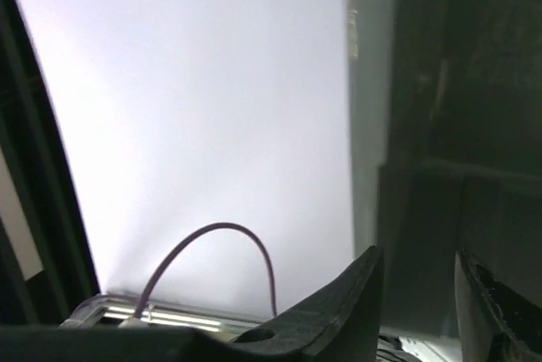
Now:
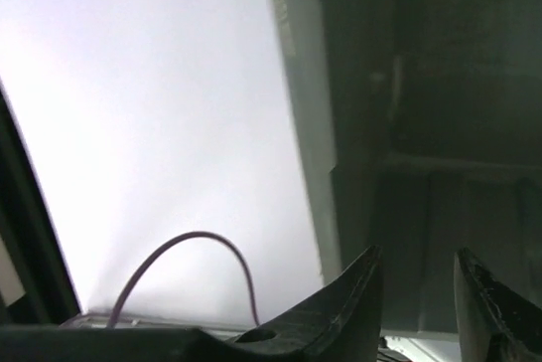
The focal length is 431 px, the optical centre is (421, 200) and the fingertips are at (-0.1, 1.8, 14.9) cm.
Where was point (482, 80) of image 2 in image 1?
[528, 92]
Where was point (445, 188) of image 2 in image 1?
[478, 195]
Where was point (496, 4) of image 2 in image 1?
out of view
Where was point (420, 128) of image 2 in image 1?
[462, 136]
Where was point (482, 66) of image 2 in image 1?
[529, 77]
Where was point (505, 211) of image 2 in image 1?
[540, 225]
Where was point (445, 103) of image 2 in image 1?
[488, 113]
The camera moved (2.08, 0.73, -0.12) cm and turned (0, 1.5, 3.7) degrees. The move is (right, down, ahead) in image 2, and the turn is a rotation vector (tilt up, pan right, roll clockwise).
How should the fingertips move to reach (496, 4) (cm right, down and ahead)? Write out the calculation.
Match in image 1: out of view, so can't triangulate
Depth by eye ≈ 28.4 cm
Right of the camera = (x − centre x) × depth / focal length = (496 − 421) × 28.4 / 431 = 4.9 cm
Down from the camera = (y − centre y) × depth / focal length = (4 − 200) × 28.4 / 431 = -12.9 cm
Offset = (right, down, depth) − fingertips = (4.9, -12.9, 28.4) − (-0.1, 1.8, 14.9) = (5.0, -14.7, 13.5) cm
Would the fingertips close on that exact spot? no
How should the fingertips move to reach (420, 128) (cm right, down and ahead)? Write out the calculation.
Match in image 1: (462, 136)
Lens distortion: small
Corrected for the turn = (462, 136) rotated by (0, -1.5, -3.7) degrees = (446, 134)
Parallax in x = 446 − 420 = 26 px
Pixels from centre = 446 − 421 = 25 px
Depth = (focal length × move right − pixels from centre × move ahead) / parallax = (431 × 2.08 − 25 × (-0.12)) / 26 = (896.48 − (-3)) / 26 = 899.48 / 26 = 34.6 cm
Right of the camera = (x − centre x) × depth / focal length = (420 − 421) × 34.6 / 431 = -0.1 cm
Down from the camera = (y − centre y) × depth / focal length = (128 − 200) × 34.6 / 431 = -5.8 cm
Offset = (right, down, depth) − fingertips = (-0.1, -5.8, 34.6) − (-0.1, 1.8, 14.9) = (0.0, -7.6, 19.7) cm
Would the fingertips close on that exact spot? no
